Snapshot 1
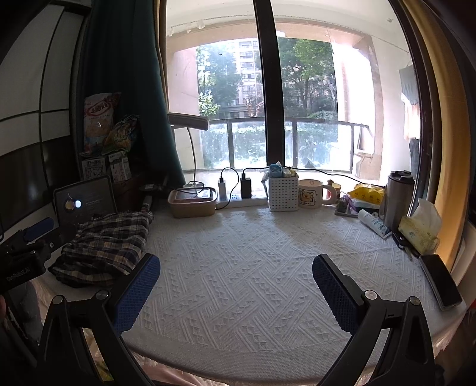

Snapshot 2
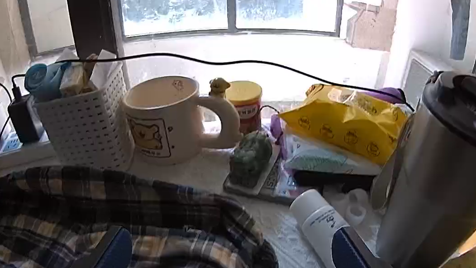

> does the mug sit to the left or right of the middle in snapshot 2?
left
